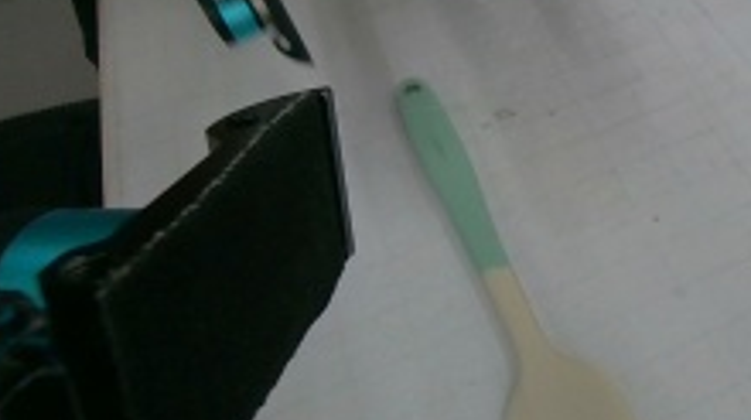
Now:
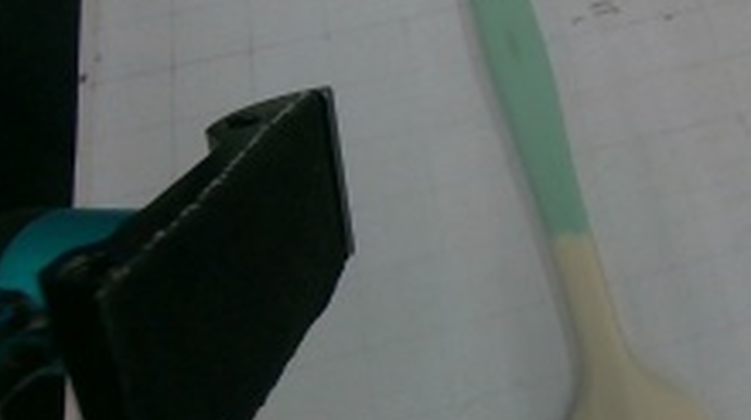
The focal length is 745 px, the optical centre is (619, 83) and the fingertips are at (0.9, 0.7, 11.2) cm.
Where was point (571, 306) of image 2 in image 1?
[502, 320]
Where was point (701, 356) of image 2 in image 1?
[603, 339]
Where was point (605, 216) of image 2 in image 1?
[521, 255]
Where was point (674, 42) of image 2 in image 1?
[558, 128]
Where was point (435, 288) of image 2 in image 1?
[397, 327]
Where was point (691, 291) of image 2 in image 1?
[590, 295]
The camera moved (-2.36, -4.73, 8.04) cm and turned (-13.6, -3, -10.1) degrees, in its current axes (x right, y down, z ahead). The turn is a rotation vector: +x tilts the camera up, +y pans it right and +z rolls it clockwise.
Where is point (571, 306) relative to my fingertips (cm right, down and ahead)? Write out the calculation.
Same point in image 1: (502, 320)
Lens distortion: small
With the camera's turn undone = (502, 320) rotated by (13.6, 3, 10.1) degrees = (523, 116)
Shift in y = 116 - 306 = -190 px
Pixels from centre = 116 - 83 = 33 px
Depth = (focal length * move down - pixels from centre * move ahead) / shift = (745 * (-4.73) - 33 * 8.04) / (-190) = (-3523.85 - 265.32) / (-190) = -3789.17 / (-190) = 19.9 cm
Right of the camera = (x - centre x) * depth / focal length = (571 - 619) * 19.9 / 745 = -1.3 cm
Down from the camera = (y - centre y) * depth / focal length = (306 - 83) * 19.9 / 745 = 6.0 cm
Offset = (right, down, depth) - fingertips = (-1.3, 6.0, 19.9) - (0.9, 0.7, 11.2) = (-2.2, 5.3, 8.7) cm
Between the fingers? no
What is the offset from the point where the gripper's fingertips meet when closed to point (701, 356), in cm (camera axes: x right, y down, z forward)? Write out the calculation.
Same point in image 1: (603, 339)
Lens distortion: small
With the camera's turn undone = (603, 339) rotated by (13.6, 3, 10.1) degrees = (615, 151)
Shift in y = 151 - 356 = -205 px
Pixels from centre = 151 - 83 = 68 px
Depth = (focal length * move down - pixels from centre * move ahead) / shift = (745 * (-4.73) - 68 * 8.04) / (-205) = (-3523.85 - 546.72) / (-205) = -4070.57 / (-205) = 19.9 cm
Right of the camera = (x - centre x) * depth / focal length = (701 - 619) * 19.9 / 745 = 2.2 cm
Down from the camera = (y - centre y) * depth / focal length = (356 - 83) * 19.9 / 745 = 7.3 cm
Offset = (right, down, depth) - fingertips = (2.2, 7.3, 19.9) - (0.9, 0.7, 11.2) = (1.3, 6.6, 8.7) cm
Between the fingers? no
